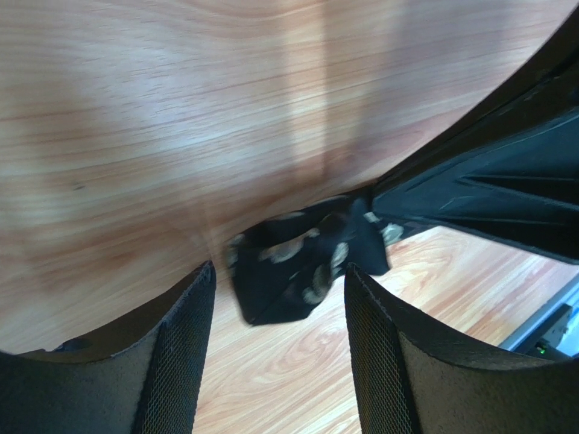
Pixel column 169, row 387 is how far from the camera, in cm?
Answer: 8.7 cm
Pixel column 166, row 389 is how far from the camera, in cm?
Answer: 8.4 cm
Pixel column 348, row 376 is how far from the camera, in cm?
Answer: 24.7 cm
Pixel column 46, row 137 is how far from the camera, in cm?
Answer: 10.4 cm
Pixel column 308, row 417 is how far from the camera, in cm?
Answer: 23.5 cm
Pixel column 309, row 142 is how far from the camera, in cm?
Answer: 16.0 cm
